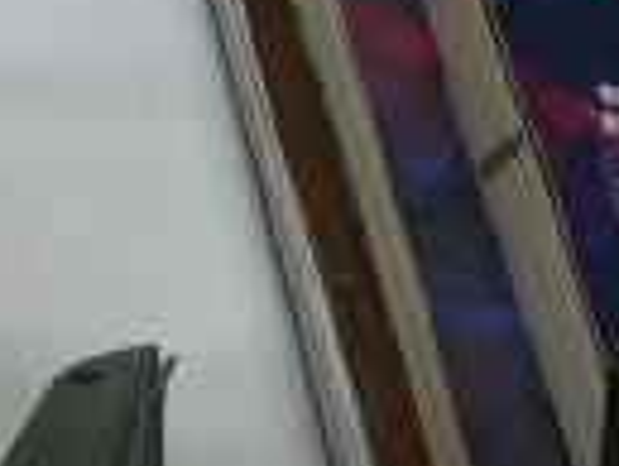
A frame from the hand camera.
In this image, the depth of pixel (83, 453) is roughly 78 mm.
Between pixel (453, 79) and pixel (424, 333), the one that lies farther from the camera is pixel (453, 79).
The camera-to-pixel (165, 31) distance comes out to 179 mm.
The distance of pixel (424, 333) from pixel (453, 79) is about 54 mm.
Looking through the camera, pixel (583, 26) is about 204 mm away.
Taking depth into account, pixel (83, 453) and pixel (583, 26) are 154 mm apart.
